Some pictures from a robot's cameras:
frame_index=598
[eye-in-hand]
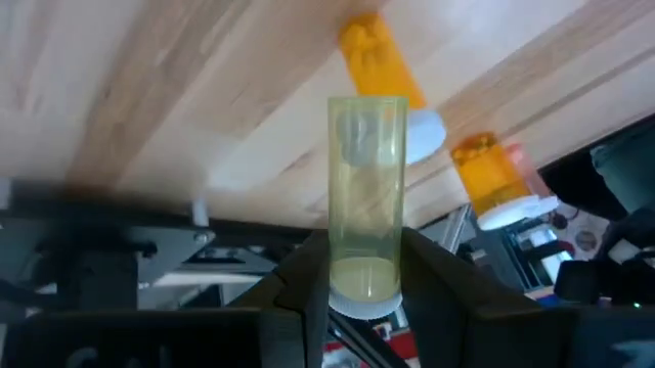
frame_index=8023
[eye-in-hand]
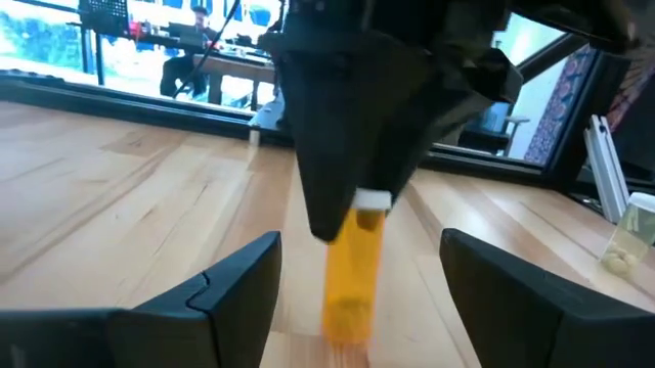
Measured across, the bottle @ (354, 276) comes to 0.023 metres.
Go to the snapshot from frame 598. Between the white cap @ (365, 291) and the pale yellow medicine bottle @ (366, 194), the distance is 0.029 metres.
